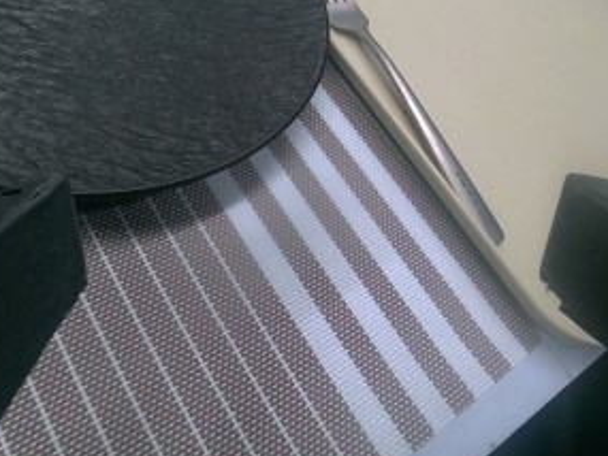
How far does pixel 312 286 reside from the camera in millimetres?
187

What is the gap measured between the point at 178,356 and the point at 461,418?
110mm

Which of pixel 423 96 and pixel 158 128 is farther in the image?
pixel 423 96

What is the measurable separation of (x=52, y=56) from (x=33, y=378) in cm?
13.4

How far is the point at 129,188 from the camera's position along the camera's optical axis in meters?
0.16

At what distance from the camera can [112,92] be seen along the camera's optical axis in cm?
19.2

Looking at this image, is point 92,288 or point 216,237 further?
point 216,237

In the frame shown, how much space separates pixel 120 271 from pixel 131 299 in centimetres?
1.2

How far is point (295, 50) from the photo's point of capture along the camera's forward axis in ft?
0.71

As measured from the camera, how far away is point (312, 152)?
21.7cm

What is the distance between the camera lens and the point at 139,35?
21.1cm

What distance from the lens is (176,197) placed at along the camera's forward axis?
0.19 metres

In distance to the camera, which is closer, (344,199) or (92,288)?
(92,288)

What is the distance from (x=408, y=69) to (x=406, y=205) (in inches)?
3.31

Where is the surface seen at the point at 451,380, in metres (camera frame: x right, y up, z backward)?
(0.058, -0.060, -0.185)

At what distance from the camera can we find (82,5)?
0.21 m

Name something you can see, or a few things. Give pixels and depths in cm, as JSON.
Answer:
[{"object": "silver fork", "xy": [412, 105], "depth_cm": 23.3}, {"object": "striped placemat", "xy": [259, 361], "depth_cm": 16.9}, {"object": "round black slate plate", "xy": [75, 73], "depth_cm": 19.3}, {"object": "beige tray", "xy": [581, 73], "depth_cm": 28.6}]

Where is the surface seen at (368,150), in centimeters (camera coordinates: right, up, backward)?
(3.1, 3.8, -22.6)
